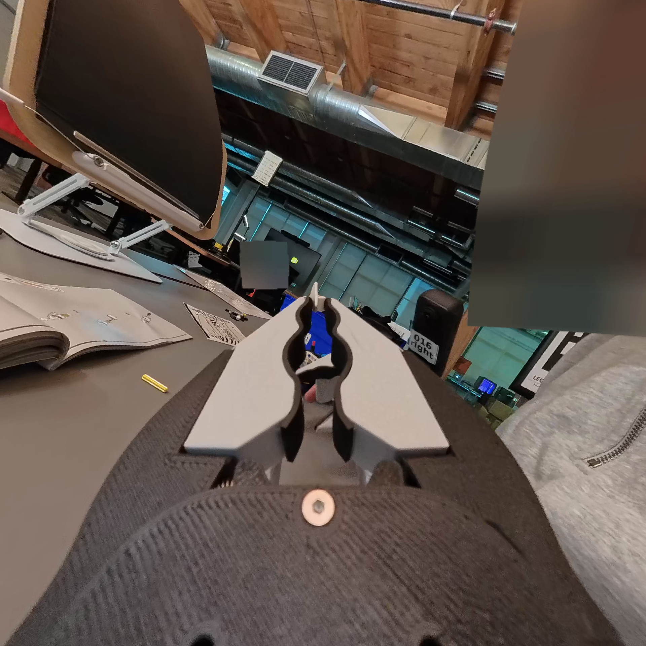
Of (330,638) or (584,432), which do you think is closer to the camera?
(330,638)

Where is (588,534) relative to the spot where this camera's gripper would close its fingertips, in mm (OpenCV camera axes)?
(157, 139, 7)

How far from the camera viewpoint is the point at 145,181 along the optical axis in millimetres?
413

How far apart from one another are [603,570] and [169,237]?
3.001 m

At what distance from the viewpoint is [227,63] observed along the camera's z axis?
125.46 inches

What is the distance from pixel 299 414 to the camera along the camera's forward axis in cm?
7.7

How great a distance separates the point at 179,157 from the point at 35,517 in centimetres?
53.3

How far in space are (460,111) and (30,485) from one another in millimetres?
3590

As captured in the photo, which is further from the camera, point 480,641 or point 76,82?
point 76,82

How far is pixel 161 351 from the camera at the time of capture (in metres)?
0.290

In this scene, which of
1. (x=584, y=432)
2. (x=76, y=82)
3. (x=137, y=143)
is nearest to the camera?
(x=584, y=432)

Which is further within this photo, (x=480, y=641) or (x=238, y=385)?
(x=238, y=385)

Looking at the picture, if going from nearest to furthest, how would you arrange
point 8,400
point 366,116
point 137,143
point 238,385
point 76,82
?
point 238,385
point 8,400
point 76,82
point 137,143
point 366,116

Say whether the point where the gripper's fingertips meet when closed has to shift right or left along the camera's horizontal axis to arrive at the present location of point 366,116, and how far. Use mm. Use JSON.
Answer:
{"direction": "right", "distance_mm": 439}

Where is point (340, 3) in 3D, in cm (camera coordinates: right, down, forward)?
(14.9, -275.5, 233.7)

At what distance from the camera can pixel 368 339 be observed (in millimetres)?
100

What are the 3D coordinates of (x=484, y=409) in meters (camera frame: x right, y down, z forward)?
(2.732, 1.473, 4.589)

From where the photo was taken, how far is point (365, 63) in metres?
3.008

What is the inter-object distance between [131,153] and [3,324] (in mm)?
356

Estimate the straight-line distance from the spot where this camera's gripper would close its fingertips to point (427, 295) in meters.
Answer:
0.164

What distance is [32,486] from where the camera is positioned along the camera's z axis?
0.383 ft

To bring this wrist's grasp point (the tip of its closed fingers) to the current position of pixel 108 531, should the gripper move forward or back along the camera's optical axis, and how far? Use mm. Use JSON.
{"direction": "back", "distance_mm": 102}

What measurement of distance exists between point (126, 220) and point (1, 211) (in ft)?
16.078

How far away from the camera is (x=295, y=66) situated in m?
2.813

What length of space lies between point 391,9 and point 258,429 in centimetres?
377.9

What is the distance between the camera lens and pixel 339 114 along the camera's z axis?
282.7 cm

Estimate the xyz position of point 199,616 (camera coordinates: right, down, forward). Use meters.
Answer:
(-0.018, 0.042, 0.038)
